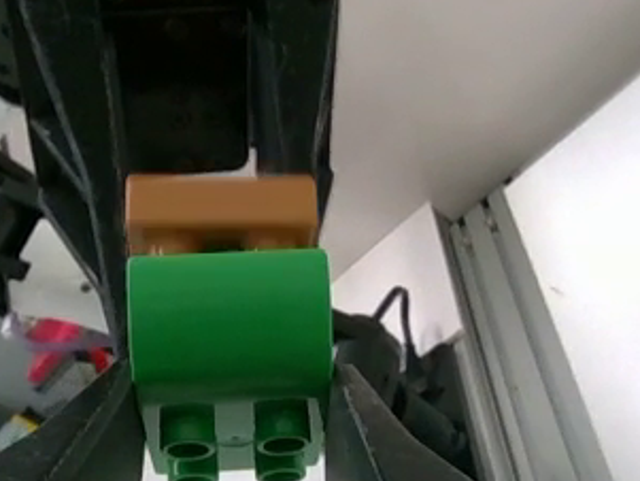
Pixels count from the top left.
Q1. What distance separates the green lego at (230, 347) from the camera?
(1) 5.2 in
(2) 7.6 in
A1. (1)

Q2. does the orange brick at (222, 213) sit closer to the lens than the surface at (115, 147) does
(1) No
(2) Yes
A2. (2)

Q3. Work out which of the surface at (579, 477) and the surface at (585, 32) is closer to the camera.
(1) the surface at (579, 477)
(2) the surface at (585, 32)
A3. (1)

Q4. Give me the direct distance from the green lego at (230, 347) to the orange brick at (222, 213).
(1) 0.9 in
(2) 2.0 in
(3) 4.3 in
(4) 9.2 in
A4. (1)

